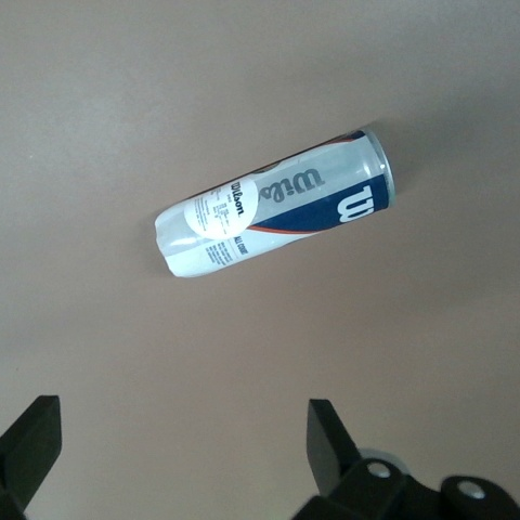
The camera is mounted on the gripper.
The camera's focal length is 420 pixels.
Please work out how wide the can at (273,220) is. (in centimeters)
Close to 7.2 centimeters.
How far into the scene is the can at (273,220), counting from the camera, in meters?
0.365 meters.
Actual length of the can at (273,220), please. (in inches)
8.3 inches, roughly.
